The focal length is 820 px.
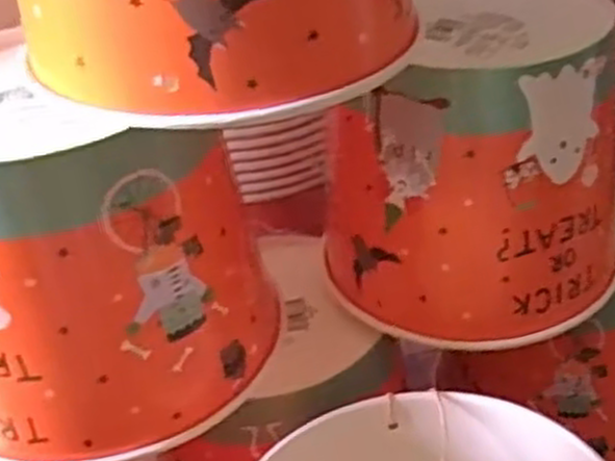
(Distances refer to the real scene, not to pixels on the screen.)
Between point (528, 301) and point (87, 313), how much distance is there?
0.19 m

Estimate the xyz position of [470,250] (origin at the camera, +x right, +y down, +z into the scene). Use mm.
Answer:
(73, 9, 360)

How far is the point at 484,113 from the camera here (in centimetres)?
33.4

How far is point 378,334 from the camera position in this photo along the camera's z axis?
408 mm

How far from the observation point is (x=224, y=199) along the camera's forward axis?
0.35 meters

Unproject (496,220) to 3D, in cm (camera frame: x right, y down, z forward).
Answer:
(8.3, -0.5, 35.2)

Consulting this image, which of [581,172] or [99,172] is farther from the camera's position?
[581,172]

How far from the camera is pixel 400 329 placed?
398mm

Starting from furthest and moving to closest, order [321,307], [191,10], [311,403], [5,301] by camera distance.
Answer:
[321,307]
[311,403]
[5,301]
[191,10]

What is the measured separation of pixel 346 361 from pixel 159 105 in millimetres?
165

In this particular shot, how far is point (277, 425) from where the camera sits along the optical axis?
0.39 metres

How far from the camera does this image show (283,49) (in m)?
0.29

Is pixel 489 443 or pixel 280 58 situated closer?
pixel 280 58

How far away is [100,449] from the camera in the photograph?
0.35 metres

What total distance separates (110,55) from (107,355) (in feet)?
0.37

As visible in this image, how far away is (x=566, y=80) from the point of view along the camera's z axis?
0.33 metres

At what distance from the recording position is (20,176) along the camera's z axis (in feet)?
1.00

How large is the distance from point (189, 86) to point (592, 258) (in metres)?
0.21

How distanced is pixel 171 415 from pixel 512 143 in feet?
0.60

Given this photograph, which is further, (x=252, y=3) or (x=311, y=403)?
(x=311, y=403)

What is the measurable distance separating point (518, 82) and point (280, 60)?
0.323 ft

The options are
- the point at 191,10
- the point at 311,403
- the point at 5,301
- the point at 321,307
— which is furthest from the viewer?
the point at 321,307

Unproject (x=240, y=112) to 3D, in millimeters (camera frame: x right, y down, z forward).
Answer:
(-22, -41, 300)
